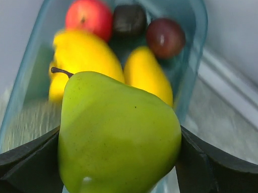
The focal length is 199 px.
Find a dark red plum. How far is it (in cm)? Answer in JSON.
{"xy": [165, 37], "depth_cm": 27.8}
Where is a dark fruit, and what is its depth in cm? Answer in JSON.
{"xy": [129, 19], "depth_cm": 29.6}
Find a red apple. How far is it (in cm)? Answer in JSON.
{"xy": [89, 14], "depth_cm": 28.7}
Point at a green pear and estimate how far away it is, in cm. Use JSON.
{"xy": [115, 135], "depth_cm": 9.5}
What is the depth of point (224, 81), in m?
0.304
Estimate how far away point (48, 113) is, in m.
0.252
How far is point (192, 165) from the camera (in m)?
0.097
